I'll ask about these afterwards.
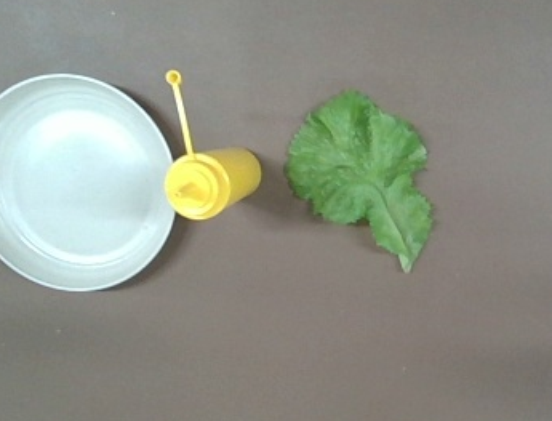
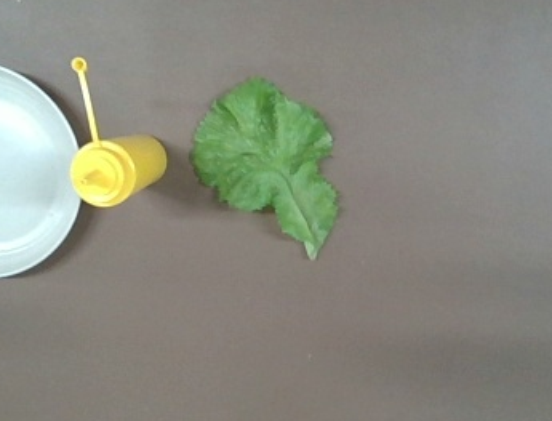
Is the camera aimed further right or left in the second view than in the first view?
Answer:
Right
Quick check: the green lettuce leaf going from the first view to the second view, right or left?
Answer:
Left
